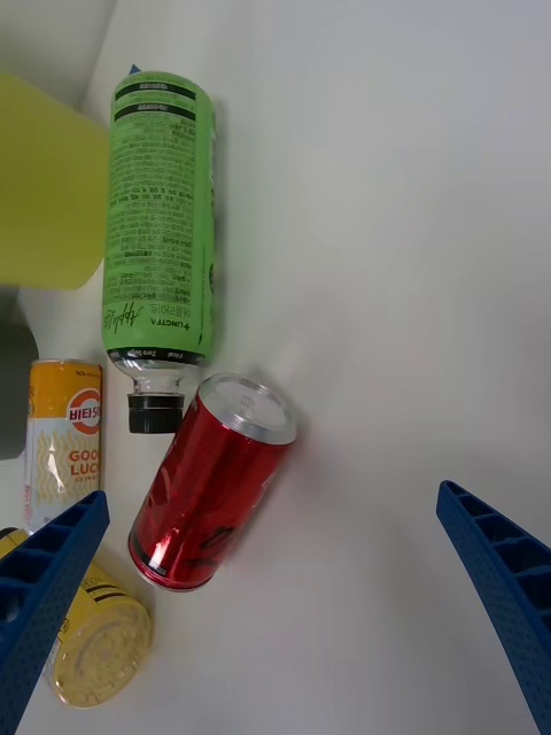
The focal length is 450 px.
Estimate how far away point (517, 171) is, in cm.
16.8
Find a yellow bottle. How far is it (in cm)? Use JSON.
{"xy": [98, 632], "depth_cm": 27.1}
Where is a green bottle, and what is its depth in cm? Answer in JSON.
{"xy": [161, 229], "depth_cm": 24.2}
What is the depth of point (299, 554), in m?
0.22
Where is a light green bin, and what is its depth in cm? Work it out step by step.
Location: (45, 186)
Edges: (54, 100), (54, 288)
Size in the image = 288 - 100 = 188 px
True size ≈ 15.6 cm
Distance from the camera = focal length · true size / size in the image = 450 · 15.6 / 188 = 37.3 cm
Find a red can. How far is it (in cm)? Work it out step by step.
Location: (214, 484)
Edges: (161, 586), (262, 384)
Size in the image = √((262 - 161)² + (586 - 384)²) = 226 px
True size ≈ 10.9 cm
Distance from the camera = focal length · true size / size in the image = 450 · 10.9 / 226 = 21.7 cm
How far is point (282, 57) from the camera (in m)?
0.26
